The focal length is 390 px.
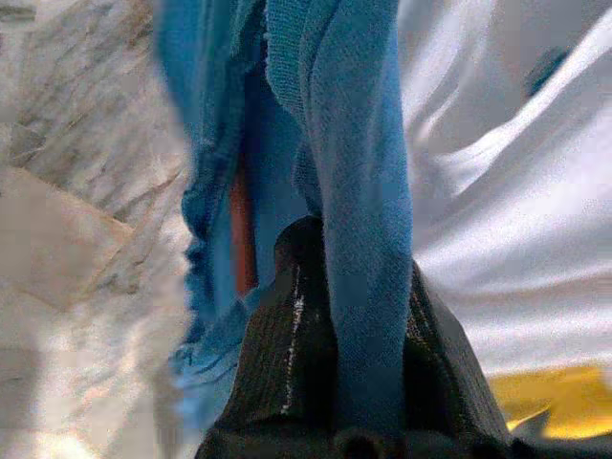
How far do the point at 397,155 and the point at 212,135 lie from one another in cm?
7.9

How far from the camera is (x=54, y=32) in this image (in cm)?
101.5

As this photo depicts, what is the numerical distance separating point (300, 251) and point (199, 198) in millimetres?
83

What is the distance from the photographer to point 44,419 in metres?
0.625

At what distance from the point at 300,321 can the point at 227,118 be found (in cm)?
8.3

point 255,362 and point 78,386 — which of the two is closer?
point 255,362

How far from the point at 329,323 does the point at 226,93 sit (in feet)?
0.277

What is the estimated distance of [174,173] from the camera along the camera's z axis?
2.803 ft

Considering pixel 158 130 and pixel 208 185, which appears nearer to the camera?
pixel 208 185

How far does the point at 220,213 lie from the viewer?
0.143m

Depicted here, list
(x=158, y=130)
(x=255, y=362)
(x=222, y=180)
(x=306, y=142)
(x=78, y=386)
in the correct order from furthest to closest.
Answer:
(x=158, y=130)
(x=78, y=386)
(x=222, y=180)
(x=306, y=142)
(x=255, y=362)

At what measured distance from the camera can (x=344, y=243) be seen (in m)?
0.060

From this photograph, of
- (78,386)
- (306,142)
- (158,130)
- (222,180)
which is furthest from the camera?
(158,130)

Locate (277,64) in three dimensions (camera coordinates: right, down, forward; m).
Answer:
(-0.005, -0.032, 0.077)

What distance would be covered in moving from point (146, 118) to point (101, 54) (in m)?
0.251

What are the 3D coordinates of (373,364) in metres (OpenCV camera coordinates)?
(0.010, 0.021, 0.058)

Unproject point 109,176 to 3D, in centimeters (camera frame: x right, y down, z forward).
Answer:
(-42.1, -10.3, 83.2)

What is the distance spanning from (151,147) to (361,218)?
2.994ft

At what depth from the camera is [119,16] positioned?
1.077 meters

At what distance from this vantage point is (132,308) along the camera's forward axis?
28.05 inches

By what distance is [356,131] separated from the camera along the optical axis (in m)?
0.060

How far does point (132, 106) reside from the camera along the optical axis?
929 mm

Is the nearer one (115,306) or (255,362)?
(255,362)
